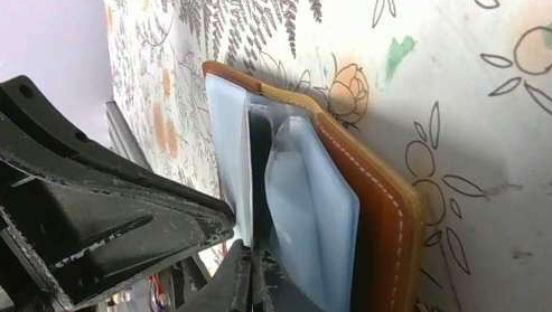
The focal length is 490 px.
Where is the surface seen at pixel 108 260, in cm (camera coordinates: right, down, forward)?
(-7.6, 4.7, 21.3)

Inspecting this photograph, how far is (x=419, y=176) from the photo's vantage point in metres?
0.115

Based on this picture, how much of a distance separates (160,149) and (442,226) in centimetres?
30.4

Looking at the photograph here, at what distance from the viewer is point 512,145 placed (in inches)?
3.56

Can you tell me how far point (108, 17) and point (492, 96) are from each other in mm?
526

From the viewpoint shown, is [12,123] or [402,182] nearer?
[402,182]

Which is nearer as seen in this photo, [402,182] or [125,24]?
[402,182]

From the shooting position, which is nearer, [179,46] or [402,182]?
[402,182]

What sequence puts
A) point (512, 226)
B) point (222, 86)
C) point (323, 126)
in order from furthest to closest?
1. point (222, 86)
2. point (323, 126)
3. point (512, 226)

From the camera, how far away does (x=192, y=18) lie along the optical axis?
25.8 cm

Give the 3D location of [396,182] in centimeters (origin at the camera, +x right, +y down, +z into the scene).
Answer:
(2.8, 0.6, 11.3)

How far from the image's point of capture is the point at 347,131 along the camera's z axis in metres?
0.135

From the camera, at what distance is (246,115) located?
153 mm

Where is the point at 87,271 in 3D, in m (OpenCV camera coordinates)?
(-0.086, 0.052, 0.213)

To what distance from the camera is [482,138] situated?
0.317 ft

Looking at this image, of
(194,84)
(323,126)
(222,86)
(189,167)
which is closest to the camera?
(323,126)

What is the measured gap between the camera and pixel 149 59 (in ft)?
1.226

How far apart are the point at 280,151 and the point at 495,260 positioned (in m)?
0.065

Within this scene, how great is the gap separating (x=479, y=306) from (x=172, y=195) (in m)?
0.139

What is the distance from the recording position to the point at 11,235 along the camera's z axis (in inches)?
7.65

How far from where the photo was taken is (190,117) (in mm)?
290

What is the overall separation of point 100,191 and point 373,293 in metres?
0.126

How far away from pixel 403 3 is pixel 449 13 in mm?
14
